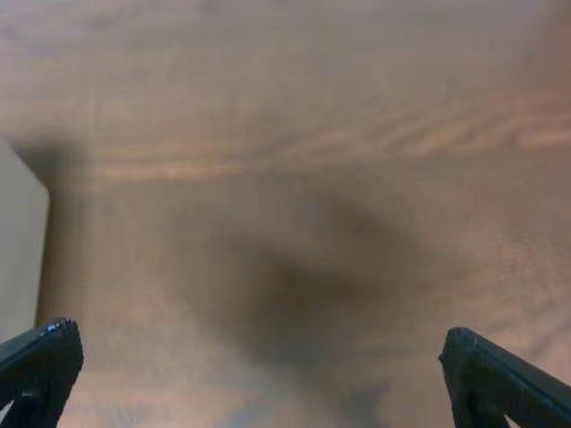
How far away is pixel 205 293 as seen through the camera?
0.28 meters

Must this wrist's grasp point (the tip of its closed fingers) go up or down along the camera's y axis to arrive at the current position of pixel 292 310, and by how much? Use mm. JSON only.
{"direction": "down", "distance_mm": 35}

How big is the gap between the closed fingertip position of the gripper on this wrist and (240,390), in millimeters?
176

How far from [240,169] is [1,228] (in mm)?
185

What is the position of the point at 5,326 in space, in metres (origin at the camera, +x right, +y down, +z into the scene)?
(-0.176, 0.071, 0.228)

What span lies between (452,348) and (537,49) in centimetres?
46.6

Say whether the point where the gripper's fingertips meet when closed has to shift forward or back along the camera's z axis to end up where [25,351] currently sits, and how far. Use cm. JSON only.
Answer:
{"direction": "back", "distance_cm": 2.3}

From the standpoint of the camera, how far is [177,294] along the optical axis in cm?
28.0

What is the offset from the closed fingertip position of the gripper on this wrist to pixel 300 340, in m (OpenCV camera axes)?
(0.017, 0.053, 0.173)

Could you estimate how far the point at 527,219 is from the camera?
1.063ft

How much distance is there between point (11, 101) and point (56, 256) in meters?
0.20

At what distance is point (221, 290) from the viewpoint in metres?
0.28

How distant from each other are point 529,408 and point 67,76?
18.24 inches

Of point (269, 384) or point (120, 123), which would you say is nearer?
point (269, 384)

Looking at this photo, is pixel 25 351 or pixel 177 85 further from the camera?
pixel 177 85

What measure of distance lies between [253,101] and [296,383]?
26.1 centimetres

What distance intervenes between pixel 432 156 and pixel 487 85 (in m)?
0.12

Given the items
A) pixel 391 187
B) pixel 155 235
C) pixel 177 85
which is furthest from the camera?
pixel 177 85

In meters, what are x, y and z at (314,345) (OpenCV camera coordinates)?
(0.020, 0.090, 0.267)

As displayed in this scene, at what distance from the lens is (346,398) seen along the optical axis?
0.823ft

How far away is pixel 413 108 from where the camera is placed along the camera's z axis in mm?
385

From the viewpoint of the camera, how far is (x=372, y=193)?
332 mm

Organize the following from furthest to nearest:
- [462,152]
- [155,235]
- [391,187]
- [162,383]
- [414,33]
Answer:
[414,33] > [462,152] > [391,187] > [155,235] > [162,383]

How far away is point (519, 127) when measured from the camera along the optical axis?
376 mm

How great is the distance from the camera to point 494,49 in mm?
436

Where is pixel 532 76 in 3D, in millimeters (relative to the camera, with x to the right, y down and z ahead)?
(254, -142, 414)

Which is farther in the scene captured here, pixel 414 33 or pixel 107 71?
pixel 414 33
